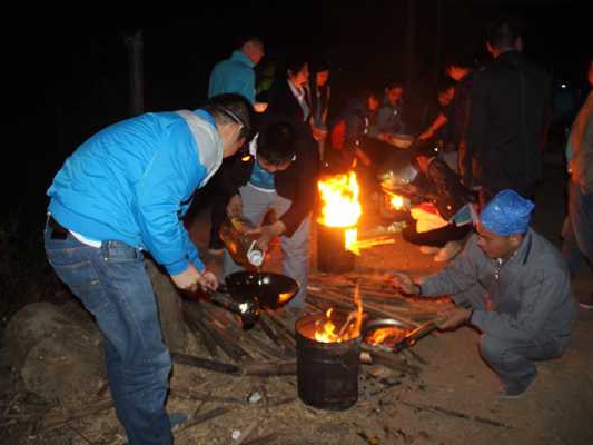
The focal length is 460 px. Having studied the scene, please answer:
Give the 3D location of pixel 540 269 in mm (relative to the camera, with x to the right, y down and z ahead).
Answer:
(1893, 367, 3547)

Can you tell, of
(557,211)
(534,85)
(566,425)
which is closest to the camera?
(566,425)

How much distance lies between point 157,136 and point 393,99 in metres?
7.79

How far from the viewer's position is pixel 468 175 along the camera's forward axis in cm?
550

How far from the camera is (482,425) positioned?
143 inches

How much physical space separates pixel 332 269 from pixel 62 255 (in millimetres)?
4112

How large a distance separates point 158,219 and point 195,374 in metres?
2.25

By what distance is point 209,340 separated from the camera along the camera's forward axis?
4.68m

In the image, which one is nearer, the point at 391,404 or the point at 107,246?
the point at 107,246

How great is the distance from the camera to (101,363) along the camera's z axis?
423cm

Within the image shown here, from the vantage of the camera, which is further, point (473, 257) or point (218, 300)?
point (218, 300)

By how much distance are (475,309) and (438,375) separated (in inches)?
31.5

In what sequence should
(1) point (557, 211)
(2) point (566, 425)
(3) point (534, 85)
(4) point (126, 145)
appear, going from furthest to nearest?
(1) point (557, 211), (3) point (534, 85), (2) point (566, 425), (4) point (126, 145)

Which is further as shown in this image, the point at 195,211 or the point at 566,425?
the point at 195,211

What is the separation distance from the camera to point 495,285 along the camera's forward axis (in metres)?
3.91

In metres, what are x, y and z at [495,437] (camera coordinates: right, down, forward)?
(1.52, 1.64, 3.50)

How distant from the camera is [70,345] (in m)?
4.15

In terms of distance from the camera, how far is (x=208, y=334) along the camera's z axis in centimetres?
478

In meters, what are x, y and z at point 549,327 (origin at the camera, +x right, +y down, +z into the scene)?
(2.04, 0.85, 3.69)

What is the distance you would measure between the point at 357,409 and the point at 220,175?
2.62m

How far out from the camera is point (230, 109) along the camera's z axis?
10.1ft

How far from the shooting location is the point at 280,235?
15.8ft

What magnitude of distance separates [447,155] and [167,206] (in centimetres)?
577
